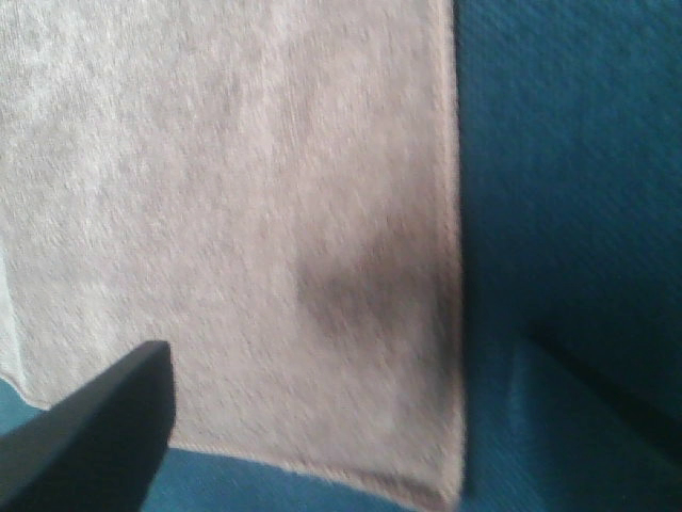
depth reading for the spot at pixel (10,399)	0.23 m
3D dist the spot at pixel (32,330) to the spot at pixel (518,317)	0.18 m
depth at the spot at pixel (387,92)	0.12 m
